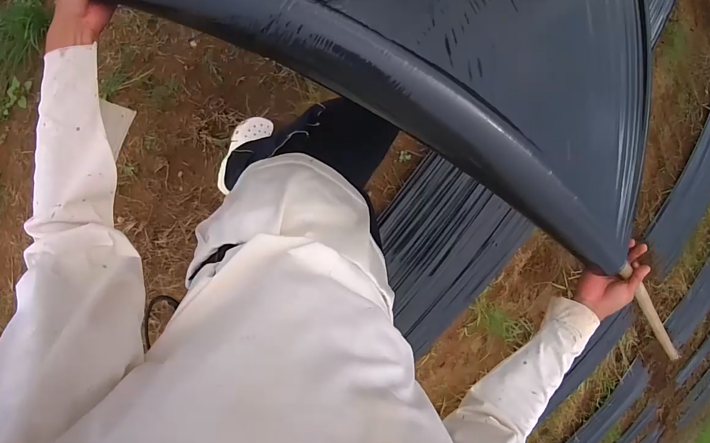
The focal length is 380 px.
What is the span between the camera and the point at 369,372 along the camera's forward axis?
0.284 meters

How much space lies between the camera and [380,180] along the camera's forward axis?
135.9 centimetres

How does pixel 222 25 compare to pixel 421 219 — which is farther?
pixel 421 219

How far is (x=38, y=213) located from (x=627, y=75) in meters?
0.753

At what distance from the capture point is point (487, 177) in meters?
0.397

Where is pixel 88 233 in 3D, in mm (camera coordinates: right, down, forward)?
(-230, 4, 267)

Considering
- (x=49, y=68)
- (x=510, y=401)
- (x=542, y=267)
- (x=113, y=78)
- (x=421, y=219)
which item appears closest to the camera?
(x=49, y=68)

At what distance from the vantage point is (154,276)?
53.26 inches

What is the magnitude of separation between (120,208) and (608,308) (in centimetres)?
138.1

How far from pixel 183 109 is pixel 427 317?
1.192 meters

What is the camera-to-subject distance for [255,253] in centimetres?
35.3

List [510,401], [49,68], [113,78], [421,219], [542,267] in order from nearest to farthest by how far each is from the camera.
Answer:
[49,68]
[510,401]
[113,78]
[421,219]
[542,267]

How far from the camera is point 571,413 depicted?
2.102 meters

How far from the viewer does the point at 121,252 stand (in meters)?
0.287

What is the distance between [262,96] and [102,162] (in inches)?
38.94

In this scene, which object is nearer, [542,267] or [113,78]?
[113,78]

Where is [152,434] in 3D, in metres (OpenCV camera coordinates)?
(-0.097, 0.102, 0.140)

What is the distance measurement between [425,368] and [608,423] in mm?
2271

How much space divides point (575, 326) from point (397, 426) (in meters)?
0.373

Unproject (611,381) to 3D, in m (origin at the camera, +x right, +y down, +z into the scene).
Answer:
(2.098, 1.167, 2.260)

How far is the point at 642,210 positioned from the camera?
65.15 inches

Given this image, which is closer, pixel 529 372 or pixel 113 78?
pixel 529 372

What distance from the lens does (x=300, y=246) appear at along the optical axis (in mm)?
381
